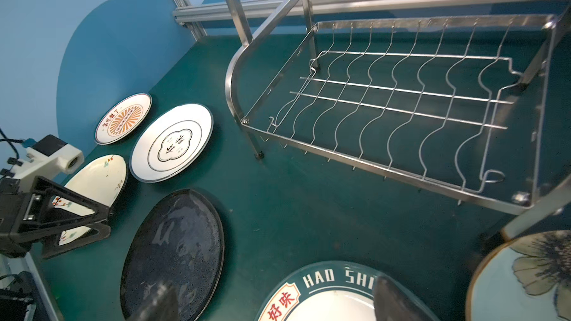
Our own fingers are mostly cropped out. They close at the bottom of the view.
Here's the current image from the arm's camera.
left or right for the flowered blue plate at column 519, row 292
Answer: Right
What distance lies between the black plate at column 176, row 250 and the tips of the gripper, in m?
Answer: 0.289 m
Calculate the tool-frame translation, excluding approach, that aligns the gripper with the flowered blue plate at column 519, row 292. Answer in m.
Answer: 0.226 m right / 0.088 m down
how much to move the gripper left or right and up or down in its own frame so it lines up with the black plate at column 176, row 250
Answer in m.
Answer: 0.148 m left / 0.163 m down
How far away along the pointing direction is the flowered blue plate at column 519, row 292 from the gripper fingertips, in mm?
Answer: 67 mm
